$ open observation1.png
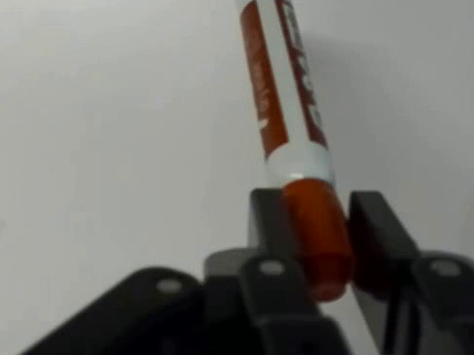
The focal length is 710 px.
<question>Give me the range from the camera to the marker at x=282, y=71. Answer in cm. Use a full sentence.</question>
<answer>The distance from the camera to the marker at x=282, y=71 comes out to 19.9 centimetres.</answer>
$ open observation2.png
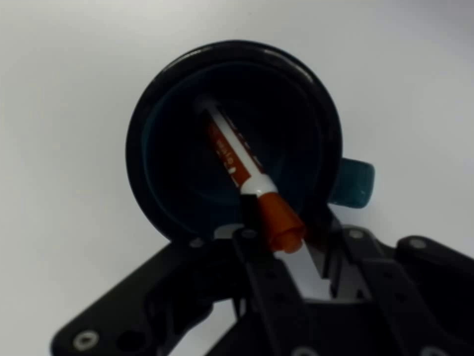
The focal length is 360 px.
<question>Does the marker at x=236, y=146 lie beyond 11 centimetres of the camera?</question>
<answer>yes</answer>
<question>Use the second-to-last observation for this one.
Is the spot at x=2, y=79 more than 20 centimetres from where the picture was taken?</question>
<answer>yes</answer>
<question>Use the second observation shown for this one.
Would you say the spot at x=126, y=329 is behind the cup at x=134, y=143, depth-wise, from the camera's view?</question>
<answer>no</answer>
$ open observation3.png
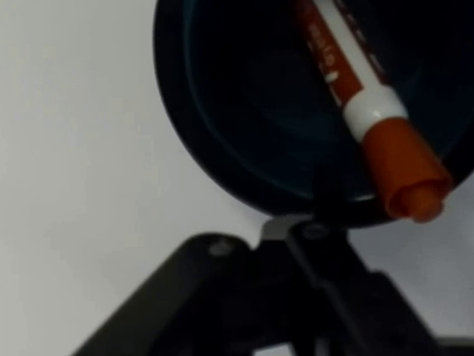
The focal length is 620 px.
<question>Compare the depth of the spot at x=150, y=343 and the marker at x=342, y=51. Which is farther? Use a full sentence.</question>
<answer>Between the spot at x=150, y=343 and the marker at x=342, y=51, the one lying at greater depth is the marker at x=342, y=51.</answer>
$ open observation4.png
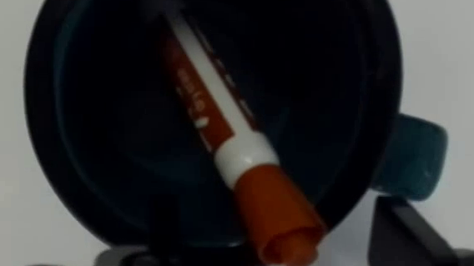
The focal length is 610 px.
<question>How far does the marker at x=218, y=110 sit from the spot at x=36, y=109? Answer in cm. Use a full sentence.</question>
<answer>Measured point to point, the spot at x=36, y=109 and the marker at x=218, y=110 are 5.2 centimetres apart.</answer>
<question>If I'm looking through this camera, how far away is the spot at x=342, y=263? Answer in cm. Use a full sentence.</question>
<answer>The spot at x=342, y=263 lies at roughly 27.4 centimetres from the camera.</answer>
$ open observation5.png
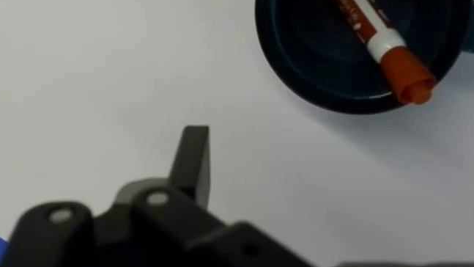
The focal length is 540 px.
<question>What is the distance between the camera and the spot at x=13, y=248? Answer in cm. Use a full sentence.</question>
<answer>Measured from the camera, the spot at x=13, y=248 is 10.1 centimetres away.</answer>
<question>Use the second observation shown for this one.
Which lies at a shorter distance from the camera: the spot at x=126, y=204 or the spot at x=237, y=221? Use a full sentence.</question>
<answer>Weighing the spot at x=126, y=204 against the spot at x=237, y=221 for camera distance, the nearer is the spot at x=237, y=221.</answer>
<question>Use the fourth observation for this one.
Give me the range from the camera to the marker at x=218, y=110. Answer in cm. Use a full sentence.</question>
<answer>The estimated depth of the marker at x=218, y=110 from the camera is 18.0 centimetres.</answer>
